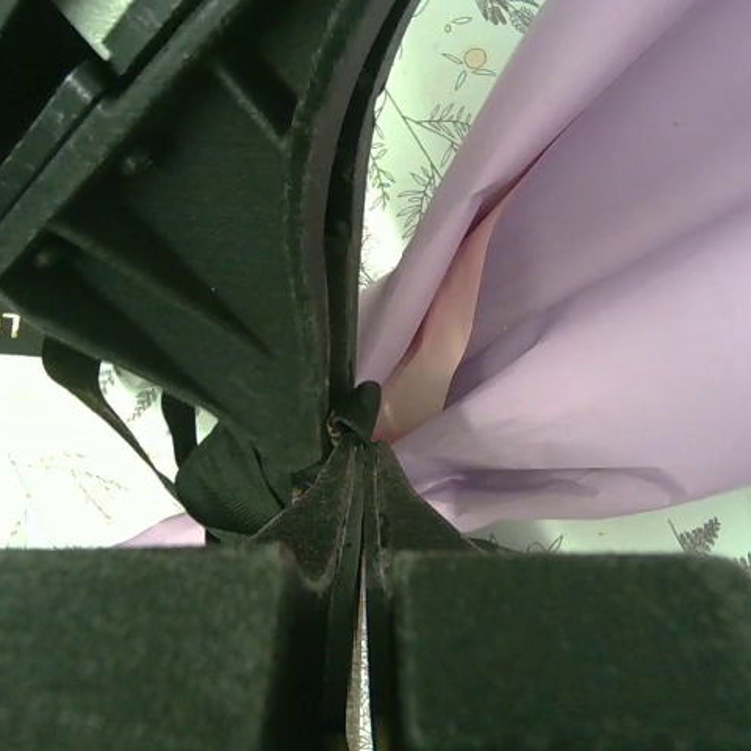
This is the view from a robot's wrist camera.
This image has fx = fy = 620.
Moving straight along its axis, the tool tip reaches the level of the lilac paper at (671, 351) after 0.027 m.
